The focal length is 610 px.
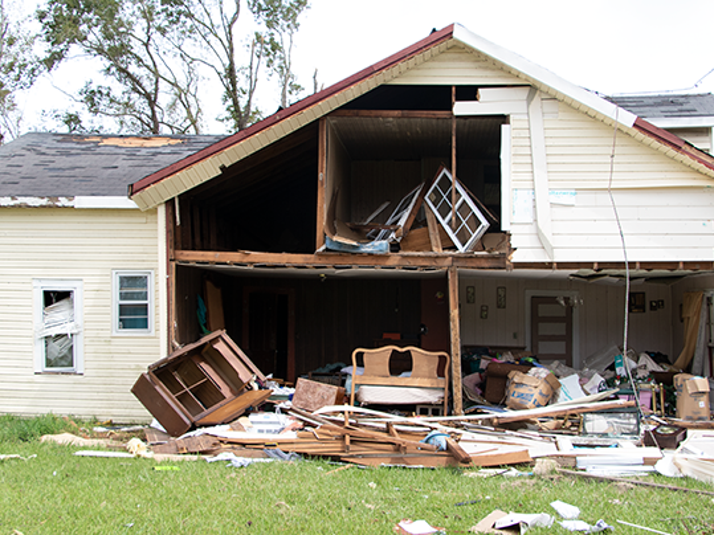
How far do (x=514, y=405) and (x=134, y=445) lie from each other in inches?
221

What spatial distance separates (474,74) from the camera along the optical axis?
949 centimetres

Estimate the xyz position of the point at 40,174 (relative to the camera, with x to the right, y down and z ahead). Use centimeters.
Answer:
(-563, -166, 1087)

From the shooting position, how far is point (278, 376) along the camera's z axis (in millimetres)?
14310

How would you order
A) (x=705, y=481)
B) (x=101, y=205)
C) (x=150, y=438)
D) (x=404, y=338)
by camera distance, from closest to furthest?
(x=705, y=481), (x=150, y=438), (x=101, y=205), (x=404, y=338)

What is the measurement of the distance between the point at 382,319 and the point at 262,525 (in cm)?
965

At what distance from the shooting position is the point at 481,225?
9.85m

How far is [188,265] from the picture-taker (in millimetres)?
10149

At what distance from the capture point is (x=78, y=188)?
33.4ft

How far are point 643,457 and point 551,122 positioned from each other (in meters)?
5.02

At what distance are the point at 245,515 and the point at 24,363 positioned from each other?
21.6 feet

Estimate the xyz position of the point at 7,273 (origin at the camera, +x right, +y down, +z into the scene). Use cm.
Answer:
(-575, 10, 1004)

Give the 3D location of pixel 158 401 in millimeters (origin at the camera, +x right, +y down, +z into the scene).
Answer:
(-2675, 1809, 8235)

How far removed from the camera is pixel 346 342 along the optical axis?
47.9 feet

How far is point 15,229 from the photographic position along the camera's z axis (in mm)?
10031

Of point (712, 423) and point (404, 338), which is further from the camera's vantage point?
point (404, 338)

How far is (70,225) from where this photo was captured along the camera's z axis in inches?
395

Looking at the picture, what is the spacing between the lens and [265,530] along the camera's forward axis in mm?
4910

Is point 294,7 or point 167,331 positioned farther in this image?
point 294,7

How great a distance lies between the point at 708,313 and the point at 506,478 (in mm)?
6548

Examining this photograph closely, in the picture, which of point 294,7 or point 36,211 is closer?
point 36,211

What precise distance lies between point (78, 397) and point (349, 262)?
4921 mm

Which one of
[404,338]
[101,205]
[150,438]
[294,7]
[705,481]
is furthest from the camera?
[294,7]
